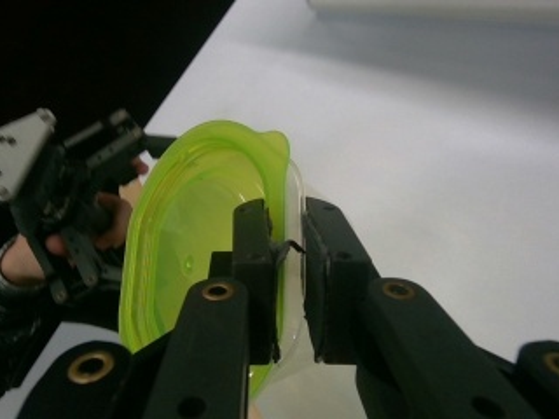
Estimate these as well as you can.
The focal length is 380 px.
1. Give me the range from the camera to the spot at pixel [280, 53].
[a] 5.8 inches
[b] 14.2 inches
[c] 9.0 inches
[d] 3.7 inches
b
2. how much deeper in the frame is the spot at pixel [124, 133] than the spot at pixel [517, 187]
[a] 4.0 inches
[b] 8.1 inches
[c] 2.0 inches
a
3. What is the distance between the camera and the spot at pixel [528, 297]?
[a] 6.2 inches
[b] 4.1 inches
a
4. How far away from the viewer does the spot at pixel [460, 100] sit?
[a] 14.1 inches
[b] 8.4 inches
b
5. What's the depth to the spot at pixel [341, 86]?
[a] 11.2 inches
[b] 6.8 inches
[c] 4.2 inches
a
